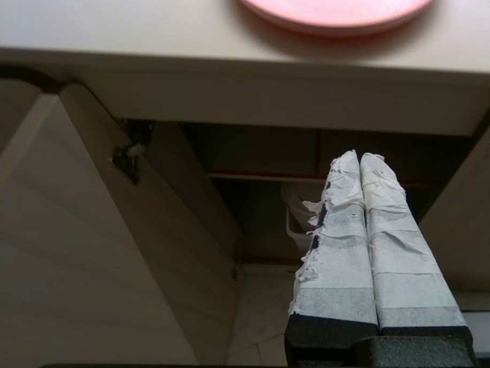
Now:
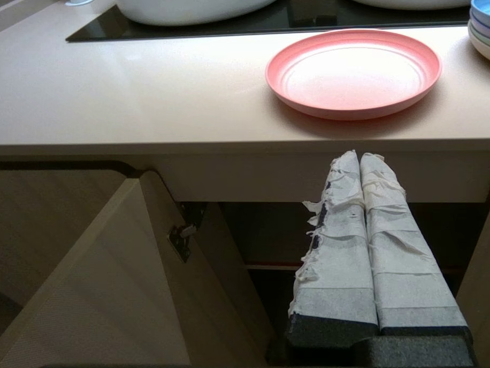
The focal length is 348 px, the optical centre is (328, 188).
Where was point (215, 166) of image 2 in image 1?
[159, 83]
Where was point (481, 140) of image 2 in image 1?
[483, 74]
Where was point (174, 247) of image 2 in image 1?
[121, 170]
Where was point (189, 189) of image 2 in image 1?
[130, 107]
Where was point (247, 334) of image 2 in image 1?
[212, 240]
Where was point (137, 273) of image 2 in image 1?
[78, 205]
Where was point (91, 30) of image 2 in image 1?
out of view
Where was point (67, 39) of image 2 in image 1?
out of view
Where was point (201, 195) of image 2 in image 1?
[146, 114]
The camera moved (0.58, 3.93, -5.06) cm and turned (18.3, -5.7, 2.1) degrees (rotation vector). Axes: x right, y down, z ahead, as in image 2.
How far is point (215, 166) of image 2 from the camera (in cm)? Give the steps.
Match in image 1: (159, 83)
Lens distortion: small
With the camera's turn undone = (159, 83) rotated by (-18.3, 5.7, -2.1) degrees = (204, 204)
Parallax in y = 204 - 166 = 38 px
Pixels from centre = 204 - 188 = 16 px
Depth = (focal length * move down - pixels from centre * move ahead) / parallax = (348 * 3.93 - 16 * (-5.06)) / 38 = (1367.64 - (-80.96)) / 38 = 1448.6 / 38 = 38.1 cm
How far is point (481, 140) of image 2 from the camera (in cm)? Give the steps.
Match in image 1: (483, 74)
Lens distortion: small
With the camera's turn undone = (483, 74) rotated by (-18.3, 5.7, -2.1) degrees = (515, 180)
Parallax in y = 180 - 140 = 40 px
Pixels from centre = 180 - 188 = -8 px
Depth = (focal length * move down - pixels from centre * move ahead) / parallax = (348 * 3.93 - (-8) * (-5.06)) / 40 = (1367.64 - 40.48) / 40 = 1327.16 / 40 = 33.2 cm
